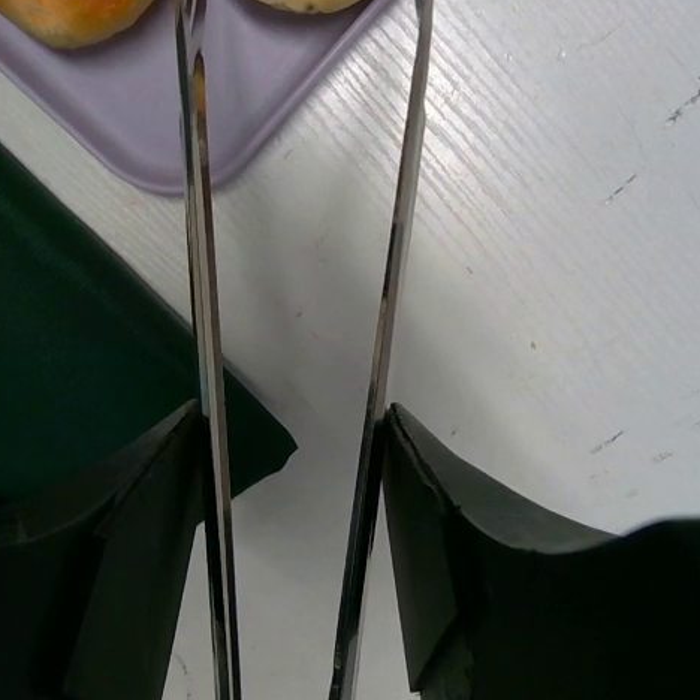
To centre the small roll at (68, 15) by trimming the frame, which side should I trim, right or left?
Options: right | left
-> right
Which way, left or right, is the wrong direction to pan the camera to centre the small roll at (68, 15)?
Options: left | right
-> right
